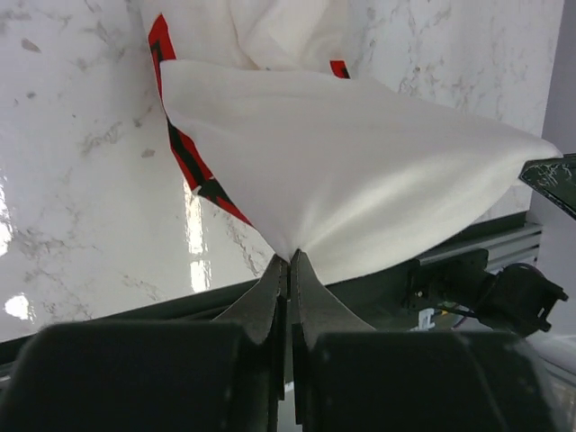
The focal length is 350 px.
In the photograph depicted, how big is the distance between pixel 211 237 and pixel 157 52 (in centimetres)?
16.6

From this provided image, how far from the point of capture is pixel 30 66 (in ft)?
0.803

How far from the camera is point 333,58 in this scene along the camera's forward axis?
363 millimetres

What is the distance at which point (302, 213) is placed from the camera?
147mm

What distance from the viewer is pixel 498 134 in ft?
0.680

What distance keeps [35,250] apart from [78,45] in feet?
0.520

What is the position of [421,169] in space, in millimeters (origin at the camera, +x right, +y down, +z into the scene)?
(63, -24, 173)

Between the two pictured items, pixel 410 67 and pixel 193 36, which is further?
pixel 410 67

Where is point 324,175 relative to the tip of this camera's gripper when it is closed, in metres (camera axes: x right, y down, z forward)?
(0.016, -0.038, 0.011)

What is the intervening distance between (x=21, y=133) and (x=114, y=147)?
2.40 inches

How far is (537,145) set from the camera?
213mm

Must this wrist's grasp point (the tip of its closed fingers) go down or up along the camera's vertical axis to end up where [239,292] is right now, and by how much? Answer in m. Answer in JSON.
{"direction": "down", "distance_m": 0.062}

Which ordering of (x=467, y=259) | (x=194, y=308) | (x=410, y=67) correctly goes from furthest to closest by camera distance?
(x=467, y=259)
(x=410, y=67)
(x=194, y=308)

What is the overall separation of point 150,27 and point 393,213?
24.4 cm

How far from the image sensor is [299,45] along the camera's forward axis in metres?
0.324

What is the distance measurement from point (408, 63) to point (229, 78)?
0.282 metres

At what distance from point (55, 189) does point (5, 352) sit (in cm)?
13.6

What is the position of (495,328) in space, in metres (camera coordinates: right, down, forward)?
(0.277, 0.151, 0.478)

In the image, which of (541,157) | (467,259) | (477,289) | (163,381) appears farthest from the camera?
(467,259)

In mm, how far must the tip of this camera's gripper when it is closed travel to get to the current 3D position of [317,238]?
15

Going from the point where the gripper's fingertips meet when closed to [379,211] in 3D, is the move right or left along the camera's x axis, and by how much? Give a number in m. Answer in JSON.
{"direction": "right", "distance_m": 0.042}

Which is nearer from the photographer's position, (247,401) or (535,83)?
(247,401)

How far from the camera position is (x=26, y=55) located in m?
0.243

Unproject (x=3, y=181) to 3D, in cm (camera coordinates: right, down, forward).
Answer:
(-20.8, -2.6, 25.1)

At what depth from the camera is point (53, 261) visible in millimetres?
278

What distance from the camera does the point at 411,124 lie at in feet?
0.633
